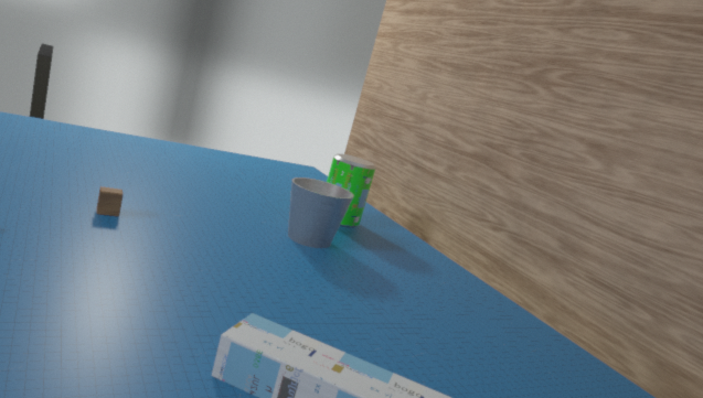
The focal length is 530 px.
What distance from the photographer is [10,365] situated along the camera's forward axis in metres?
0.342

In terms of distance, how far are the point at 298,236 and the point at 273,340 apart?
0.342 m

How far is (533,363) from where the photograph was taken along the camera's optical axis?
565 mm

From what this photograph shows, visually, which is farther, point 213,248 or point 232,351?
point 213,248

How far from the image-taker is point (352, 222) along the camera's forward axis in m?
0.875

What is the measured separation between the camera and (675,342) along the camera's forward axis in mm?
632

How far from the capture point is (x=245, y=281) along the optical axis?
1.852ft

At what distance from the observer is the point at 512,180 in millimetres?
881

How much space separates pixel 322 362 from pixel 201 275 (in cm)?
22.1

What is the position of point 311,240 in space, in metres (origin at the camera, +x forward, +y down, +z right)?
(0.727, 0.059, -0.055)

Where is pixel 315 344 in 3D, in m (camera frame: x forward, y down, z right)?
(0.403, 0.113, -0.028)

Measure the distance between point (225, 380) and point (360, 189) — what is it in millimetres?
509

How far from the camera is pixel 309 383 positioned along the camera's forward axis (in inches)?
14.35

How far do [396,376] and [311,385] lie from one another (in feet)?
0.220

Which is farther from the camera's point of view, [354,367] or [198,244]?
[198,244]

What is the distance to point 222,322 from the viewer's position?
0.469 m

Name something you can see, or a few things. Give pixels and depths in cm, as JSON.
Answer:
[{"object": "block", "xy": [109, 202], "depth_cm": 63.4}, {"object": "can", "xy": [354, 181], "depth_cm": 85.2}, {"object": "box", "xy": [341, 394], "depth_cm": 35.8}, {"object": "cup", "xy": [316, 211], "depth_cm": 71.0}]
